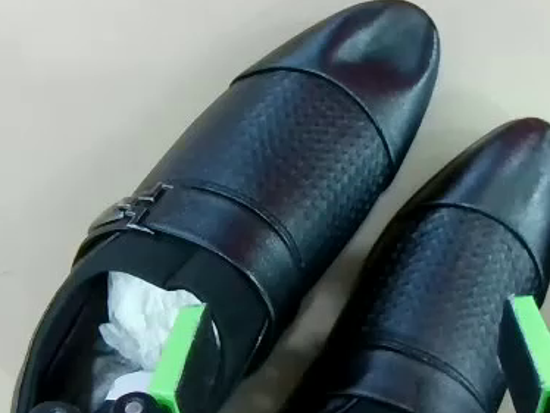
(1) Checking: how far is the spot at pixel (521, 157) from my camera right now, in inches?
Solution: It's 8.9 in away.
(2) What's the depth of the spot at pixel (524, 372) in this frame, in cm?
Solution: The camera is 10.8 cm from the spot at pixel (524, 372).
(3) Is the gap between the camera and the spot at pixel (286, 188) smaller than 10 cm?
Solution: No
